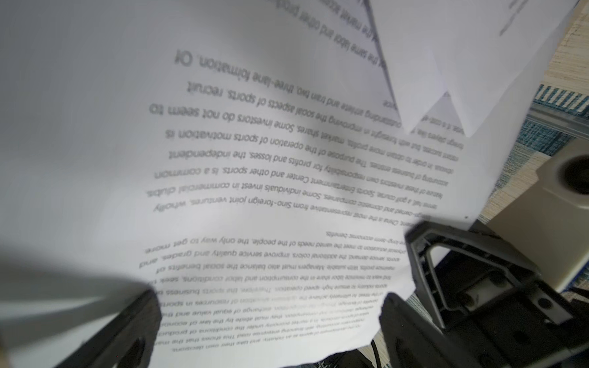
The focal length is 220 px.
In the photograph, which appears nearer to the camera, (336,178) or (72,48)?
(72,48)

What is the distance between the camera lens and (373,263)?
147mm

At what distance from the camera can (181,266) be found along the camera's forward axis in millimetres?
85

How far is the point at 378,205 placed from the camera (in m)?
0.120

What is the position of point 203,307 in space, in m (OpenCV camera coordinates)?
(-0.043, 0.054, 0.102)

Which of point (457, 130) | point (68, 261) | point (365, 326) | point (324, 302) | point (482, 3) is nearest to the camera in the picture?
point (68, 261)

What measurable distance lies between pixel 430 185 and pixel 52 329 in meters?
0.167

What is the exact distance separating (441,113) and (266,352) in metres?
0.161

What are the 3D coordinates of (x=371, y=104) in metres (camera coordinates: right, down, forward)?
(0.028, -0.028, 0.087)

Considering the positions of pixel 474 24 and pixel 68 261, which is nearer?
pixel 68 261

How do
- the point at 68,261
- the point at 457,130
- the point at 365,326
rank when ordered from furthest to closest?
the point at 365,326 → the point at 457,130 → the point at 68,261

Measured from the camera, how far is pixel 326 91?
7.4 cm

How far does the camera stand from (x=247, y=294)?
112 mm

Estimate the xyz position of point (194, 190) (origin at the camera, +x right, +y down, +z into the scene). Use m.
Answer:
(-0.033, 0.002, 0.070)

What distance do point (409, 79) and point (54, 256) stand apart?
123mm

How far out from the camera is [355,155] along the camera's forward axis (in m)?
0.097

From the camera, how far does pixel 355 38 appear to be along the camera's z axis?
71 mm

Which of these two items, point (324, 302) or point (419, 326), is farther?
point (324, 302)

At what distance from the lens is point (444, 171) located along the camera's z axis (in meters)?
0.125

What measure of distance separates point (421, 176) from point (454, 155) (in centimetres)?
1.9

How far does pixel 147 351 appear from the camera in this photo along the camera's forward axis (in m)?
0.081

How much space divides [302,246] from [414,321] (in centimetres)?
5.1

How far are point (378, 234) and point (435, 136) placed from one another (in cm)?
5.6
